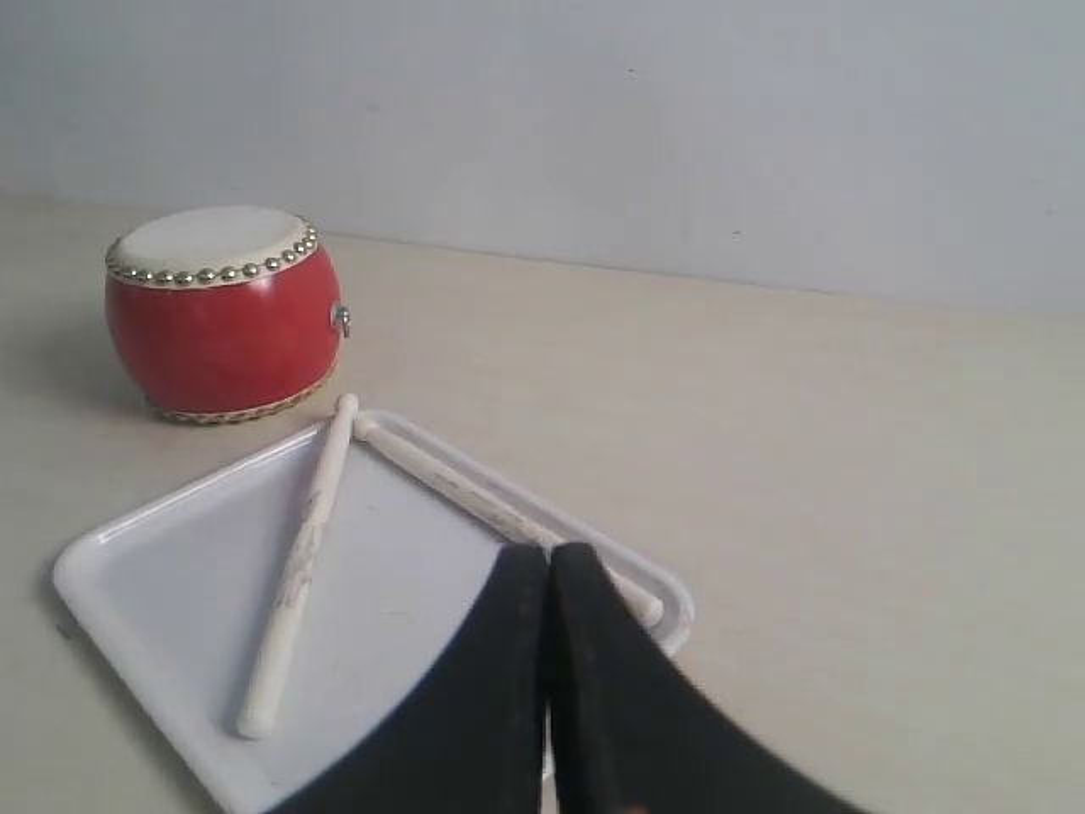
> The drum width in centimeters?
13.4
> What distance separates the whitish drumstick at <277, 648> from the camera in centimeters?
35.7
> Pick the nearer of the drum and the tray.
tray
